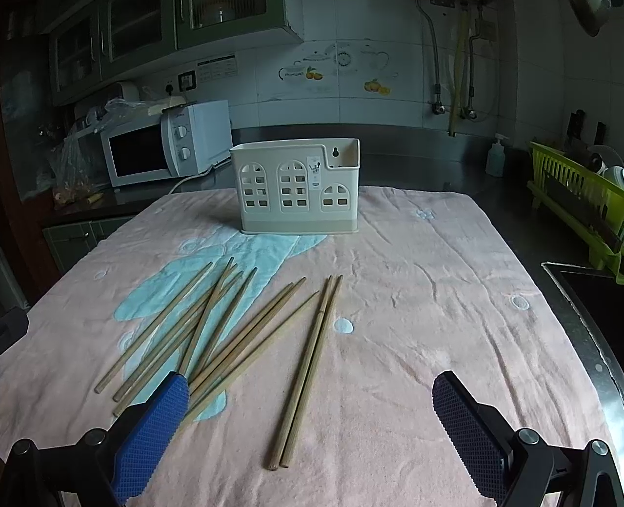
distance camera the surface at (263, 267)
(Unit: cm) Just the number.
40.5
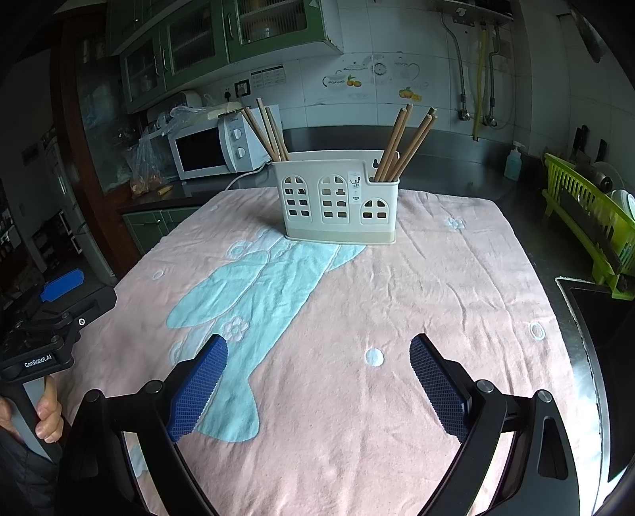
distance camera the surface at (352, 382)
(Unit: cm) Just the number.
22.4
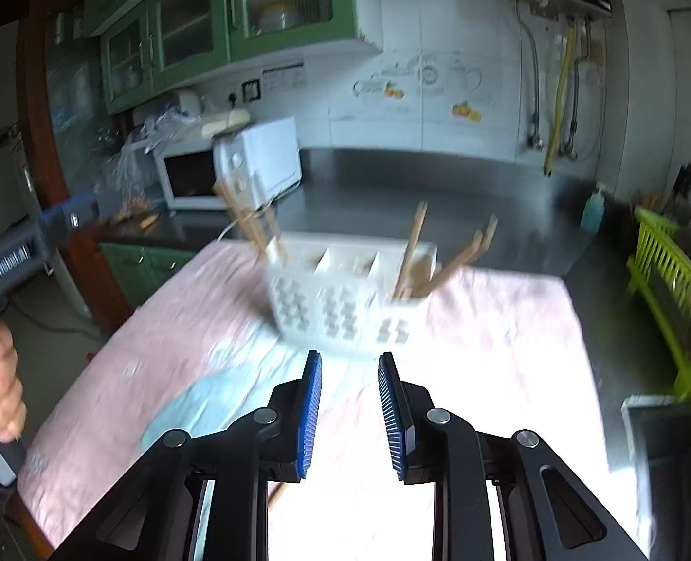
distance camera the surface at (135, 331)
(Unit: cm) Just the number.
44.3
